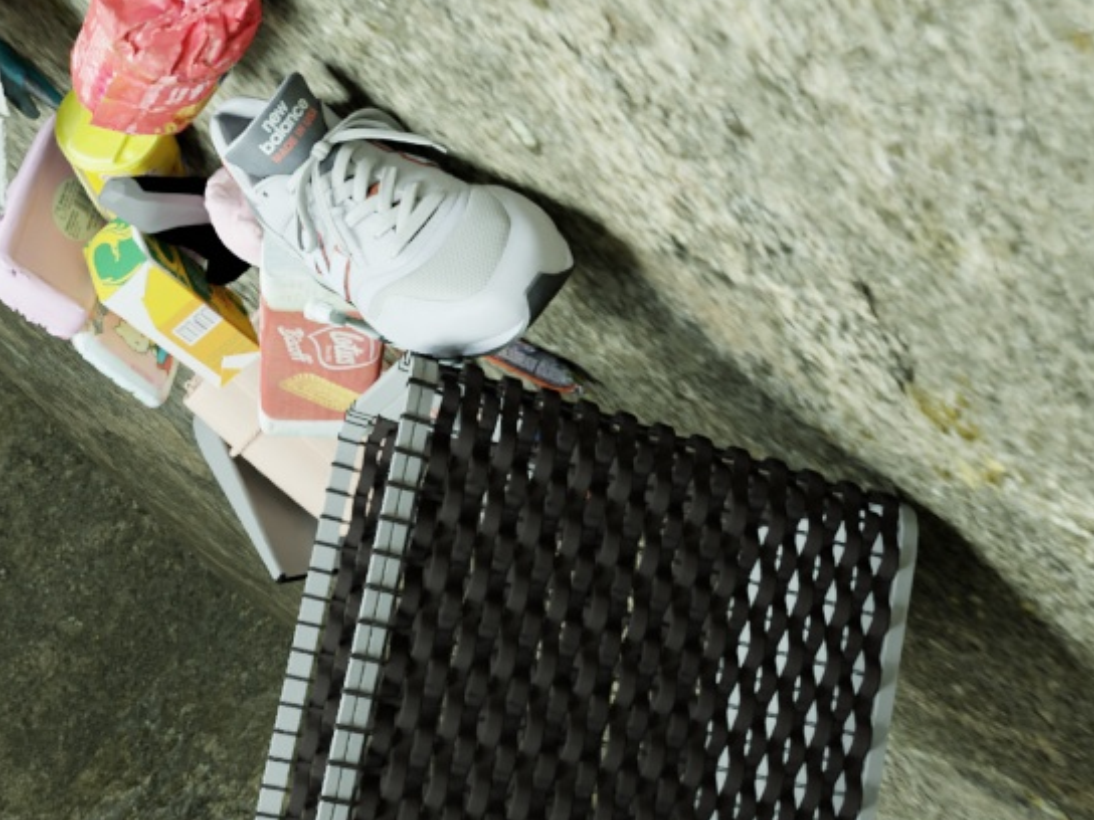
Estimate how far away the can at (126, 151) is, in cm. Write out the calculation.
Edge pixels: (61, 102), (98, 202)
Actual size across the line of sight: about 6.7 cm
Size in the image = sqrt((98 - 61)^2 + (202 - 102)^2) = 107 px
Focal length: about 1850 px
Distance = focal length * actual size / size in the image = 1850 * 6.7 / 107 = 115.8 cm
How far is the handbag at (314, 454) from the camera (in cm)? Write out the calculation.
Edge pixels: (376, 342), (238, 517)
Actual size across the line of sight: about 15.2 cm
Size in the image = sqrt((376 - 238)^2 + (517 - 342)^2) = 223 px
Distance = focal length * actual size / size in the image = 1850 * 15.2 / 223 = 126.1 cm
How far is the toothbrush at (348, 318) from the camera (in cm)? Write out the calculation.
Edge pixels: (309, 294), (417, 353)
Actual size across the line of sight: about 6.7 cm
Size in the image = sqrt((417 - 309)^2 + (353 - 294)^2) = 123 px
Distance = focal length * actual size / size in the image = 1850 * 6.7 / 123 = 100.8 cm
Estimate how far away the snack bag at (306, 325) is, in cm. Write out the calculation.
Edge pixels: (277, 236), (277, 435)
Actual size across the line of sight: about 12.0 cm
Size in the image = 435 - 236 = 199 px
Distance = focal length * actual size / size in the image = 1850 * 12.0 / 199 = 111.6 cm
